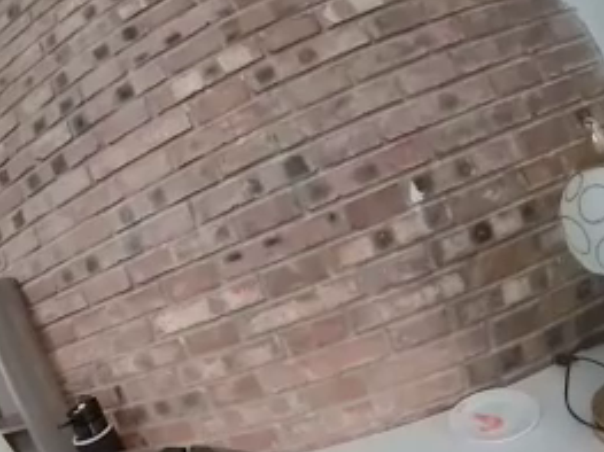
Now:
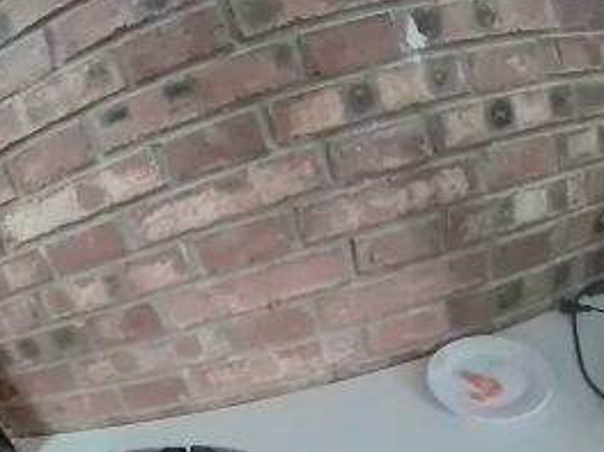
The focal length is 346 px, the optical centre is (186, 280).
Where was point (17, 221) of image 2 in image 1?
[165, 320]
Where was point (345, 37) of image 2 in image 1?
[370, 202]
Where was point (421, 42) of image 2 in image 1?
[420, 197]
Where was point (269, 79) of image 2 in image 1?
[326, 233]
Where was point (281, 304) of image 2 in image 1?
[342, 373]
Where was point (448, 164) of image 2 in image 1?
[447, 272]
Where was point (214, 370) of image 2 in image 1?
[298, 423]
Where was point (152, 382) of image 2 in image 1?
[252, 432]
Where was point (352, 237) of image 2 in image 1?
[386, 326]
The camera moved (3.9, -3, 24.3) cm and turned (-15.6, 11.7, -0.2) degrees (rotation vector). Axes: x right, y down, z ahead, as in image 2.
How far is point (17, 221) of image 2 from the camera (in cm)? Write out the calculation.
In image 1: (165, 320)
Lens distortion: too large to triangulate
Depth ≈ 42.0 cm
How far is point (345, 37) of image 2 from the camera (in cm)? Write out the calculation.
In image 1: (370, 202)
Lens distortion: too large to triangulate
Depth ≈ 29.7 cm
